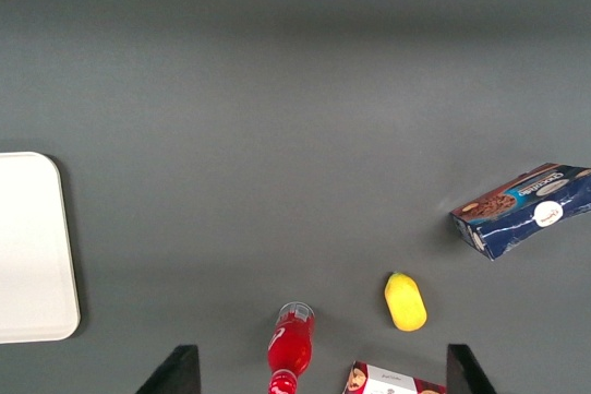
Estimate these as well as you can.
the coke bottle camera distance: 19.2 in
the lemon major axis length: 3.3 in
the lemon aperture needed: 1.8 in
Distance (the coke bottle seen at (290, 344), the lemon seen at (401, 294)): 6.6 in
